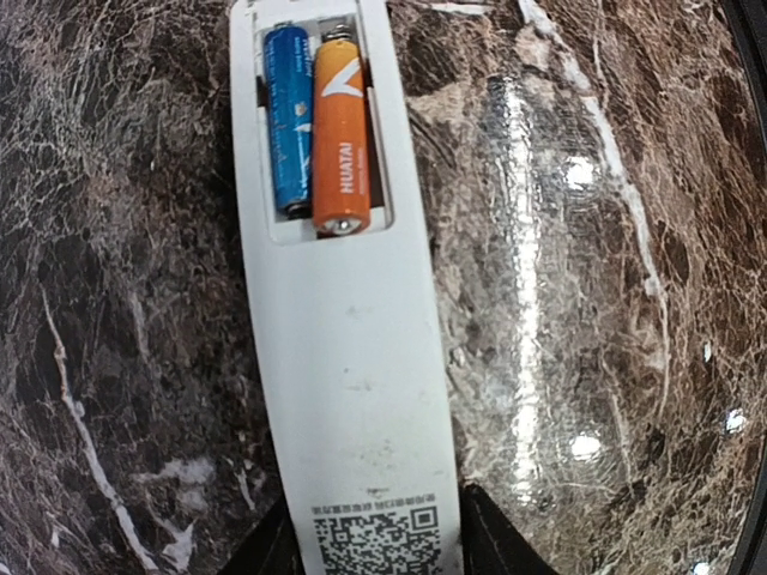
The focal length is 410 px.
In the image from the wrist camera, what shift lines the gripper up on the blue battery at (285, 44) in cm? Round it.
left: 2 centimeters; up: 10 centimeters

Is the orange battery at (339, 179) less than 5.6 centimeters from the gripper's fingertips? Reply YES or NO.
NO

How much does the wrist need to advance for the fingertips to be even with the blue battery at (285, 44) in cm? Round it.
about 3 centimeters

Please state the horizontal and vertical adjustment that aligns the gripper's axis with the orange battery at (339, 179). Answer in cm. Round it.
left: 1 centimeter; up: 8 centimeters

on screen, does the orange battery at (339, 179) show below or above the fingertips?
above

